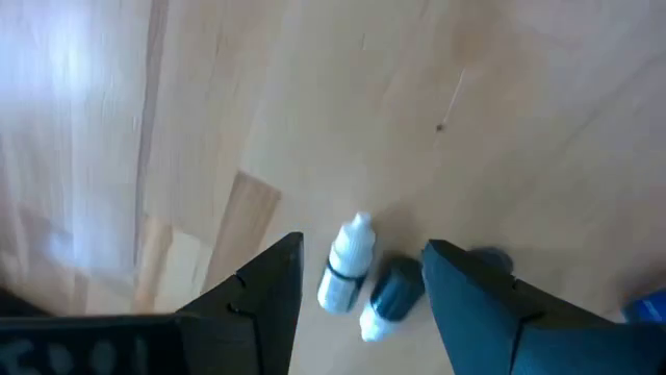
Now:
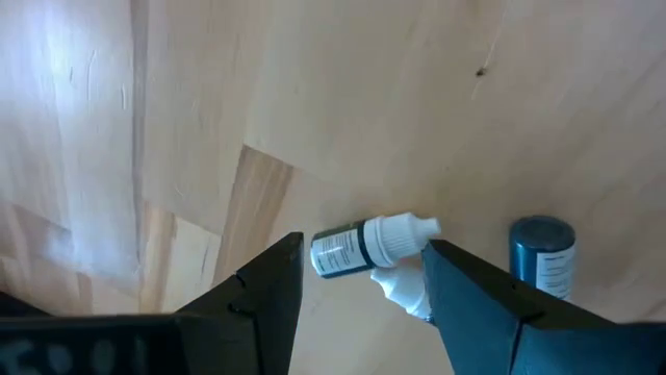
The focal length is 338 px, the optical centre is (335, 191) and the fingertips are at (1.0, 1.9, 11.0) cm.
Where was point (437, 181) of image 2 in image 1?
[398, 212]
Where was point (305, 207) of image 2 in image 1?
[288, 224]
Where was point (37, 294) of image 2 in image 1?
[35, 293]
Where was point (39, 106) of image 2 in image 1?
[53, 112]
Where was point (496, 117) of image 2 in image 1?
[452, 163]
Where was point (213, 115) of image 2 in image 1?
[213, 142]
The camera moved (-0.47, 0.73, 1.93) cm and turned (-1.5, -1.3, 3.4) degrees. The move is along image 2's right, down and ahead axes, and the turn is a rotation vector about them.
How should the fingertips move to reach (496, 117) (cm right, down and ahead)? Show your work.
In image 1: (452, 163)
Lens distortion: small
Without the rotation = (452, 163) rotated by (1.5, 1.3, -3.4) degrees = (459, 147)
Parallax in x = 459 - 496 = -37 px
Pixels from centre = 459 - 335 = 124 px
Depth = (focal length * move right - pixels from centre * move ahead) / parallax = (338 * (-0.47) - 124 * 1.93) / (-37) = (-158.86 - 239.32) / (-37) = -398.18 / (-37) = 10.8 cm
Right of the camera = (x - centre x) * depth / focal length = (496 - 335) * 10.8 / 338 = 5.1 cm
Down from the camera = (y - centre y) * depth / focal length = (117 - 191) * 10.8 / 338 = -2.4 cm
From the fingertips = (right, down, depth) - fingertips = (5.1, -2.4, 10.8) - (1.0, 1.9, 11.0) = (4.1, -4.3, -0.2) cm
Between the fingers? no
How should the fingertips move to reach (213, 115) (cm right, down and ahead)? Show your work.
In image 1: (213, 142)
Lens distortion: small
Without the rotation = (213, 142) rotated by (1.5, 1.3, -3.4) degrees = (218, 140)
Parallax in y = 140 - 115 = 25 px
Pixels from centre = 140 - 191 = -51 px
Depth = (focal length * move down - pixels from centre * move ahead) / parallax = (338 * 0.73 - (-51) * 1.93) / 25 = (246.74 - (-98.43)) / 25 = 345.17 / 25 = 13.8 cm
Right of the camera = (x - centre x) * depth / focal length = (213 - 335) * 13.8 / 338 = -5.0 cm
Down from the camera = (y - centre y) * depth / focal length = (115 - 191) * 13.8 / 338 = -3.1 cm
From the fingertips = (right, down, depth) - fingertips = (-5.0, -3.1, 13.8) - (1.0, 1.9, 11.0) = (-6.0, -5.0, 2.8) cm
Between the fingers? no
